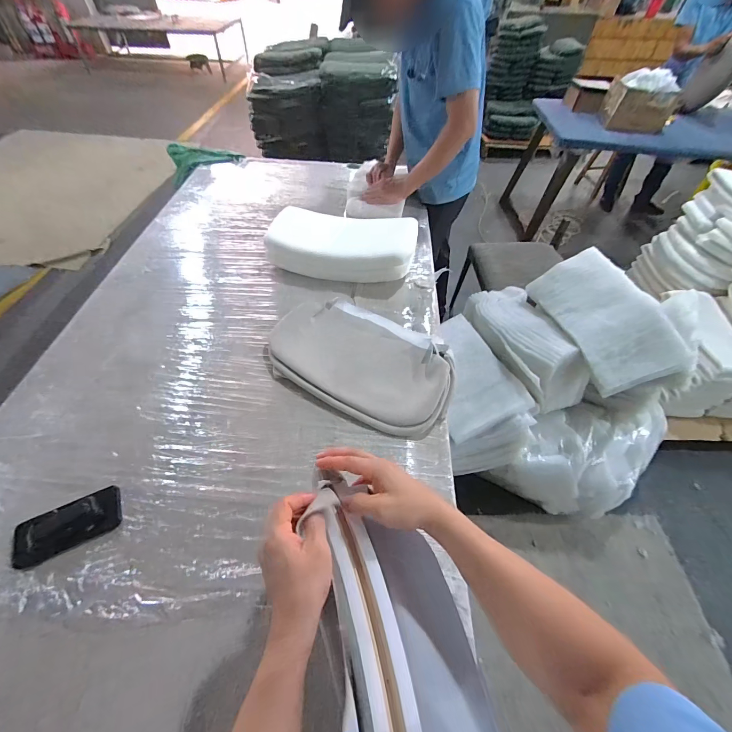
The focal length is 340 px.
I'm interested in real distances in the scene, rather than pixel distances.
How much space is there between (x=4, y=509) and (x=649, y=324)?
160.6 cm

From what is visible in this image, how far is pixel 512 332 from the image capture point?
1.25 meters

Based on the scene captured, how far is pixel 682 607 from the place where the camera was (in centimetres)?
115.3

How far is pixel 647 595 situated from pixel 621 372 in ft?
2.64

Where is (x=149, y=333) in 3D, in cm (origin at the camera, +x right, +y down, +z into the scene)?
(-57.8, -8.8, 91.6)

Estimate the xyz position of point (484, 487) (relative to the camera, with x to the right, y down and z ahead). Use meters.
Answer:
(0.459, 0.471, 1.332)

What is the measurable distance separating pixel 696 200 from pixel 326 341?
76.07 inches

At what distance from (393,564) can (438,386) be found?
0.41 metres

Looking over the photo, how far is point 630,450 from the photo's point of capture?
47.05 inches

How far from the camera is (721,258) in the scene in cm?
145.3

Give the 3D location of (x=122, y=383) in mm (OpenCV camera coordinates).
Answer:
(-574, 42, 809)

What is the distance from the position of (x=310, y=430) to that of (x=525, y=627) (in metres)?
0.50

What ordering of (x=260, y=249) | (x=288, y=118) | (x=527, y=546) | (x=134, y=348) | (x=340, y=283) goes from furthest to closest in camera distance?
(x=288, y=118), (x=527, y=546), (x=260, y=249), (x=340, y=283), (x=134, y=348)

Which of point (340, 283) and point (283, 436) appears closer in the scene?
point (283, 436)

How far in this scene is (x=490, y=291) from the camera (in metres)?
1.48

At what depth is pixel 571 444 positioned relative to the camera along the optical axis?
1174 mm

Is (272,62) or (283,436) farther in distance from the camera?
(272,62)

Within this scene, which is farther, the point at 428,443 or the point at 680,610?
the point at 680,610

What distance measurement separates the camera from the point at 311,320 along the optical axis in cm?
91.3

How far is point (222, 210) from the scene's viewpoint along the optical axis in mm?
1284

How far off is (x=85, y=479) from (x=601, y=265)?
1.50 meters

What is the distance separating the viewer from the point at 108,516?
619 mm

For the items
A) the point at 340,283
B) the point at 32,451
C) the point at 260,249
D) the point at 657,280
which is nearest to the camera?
the point at 32,451
